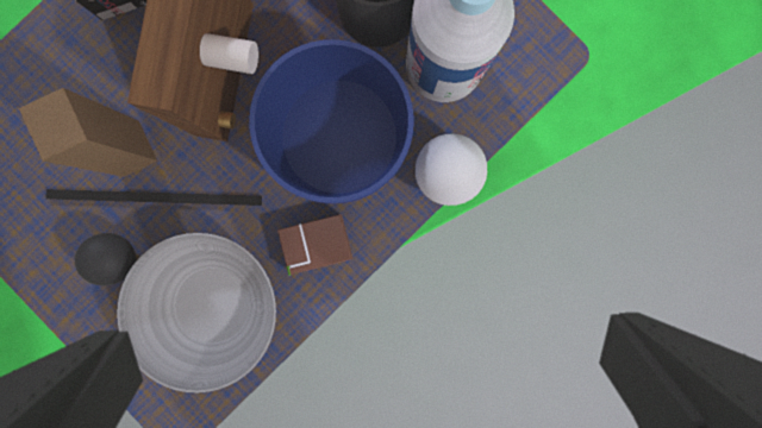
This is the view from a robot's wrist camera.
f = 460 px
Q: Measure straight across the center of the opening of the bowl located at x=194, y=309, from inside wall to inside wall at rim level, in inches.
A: About 4.7 inches
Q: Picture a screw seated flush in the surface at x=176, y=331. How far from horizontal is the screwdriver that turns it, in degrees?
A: About 53 degrees
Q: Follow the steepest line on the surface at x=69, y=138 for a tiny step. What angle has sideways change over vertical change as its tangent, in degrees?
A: About 89 degrees
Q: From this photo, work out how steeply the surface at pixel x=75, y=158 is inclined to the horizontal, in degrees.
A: About 90 degrees
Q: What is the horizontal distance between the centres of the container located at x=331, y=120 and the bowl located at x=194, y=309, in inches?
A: About 7.0 inches
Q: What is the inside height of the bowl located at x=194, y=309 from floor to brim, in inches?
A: About 1.3 inches
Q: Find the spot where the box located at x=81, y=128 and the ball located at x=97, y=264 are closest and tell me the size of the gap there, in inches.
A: About 1.9 inches
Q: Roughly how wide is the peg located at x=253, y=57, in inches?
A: About 0.9 inches
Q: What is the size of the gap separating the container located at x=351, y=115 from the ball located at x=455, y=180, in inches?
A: About 0.4 inches
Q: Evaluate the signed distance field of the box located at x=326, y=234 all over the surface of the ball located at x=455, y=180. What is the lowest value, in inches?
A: About 2.7 inches
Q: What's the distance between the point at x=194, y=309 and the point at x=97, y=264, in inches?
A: About 3.2 inches
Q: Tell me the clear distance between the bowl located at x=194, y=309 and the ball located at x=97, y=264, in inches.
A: About 0.4 inches
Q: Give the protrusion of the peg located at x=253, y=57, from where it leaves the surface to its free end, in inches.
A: About 1.3 inches
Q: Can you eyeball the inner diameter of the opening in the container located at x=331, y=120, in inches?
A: About 4.4 inches
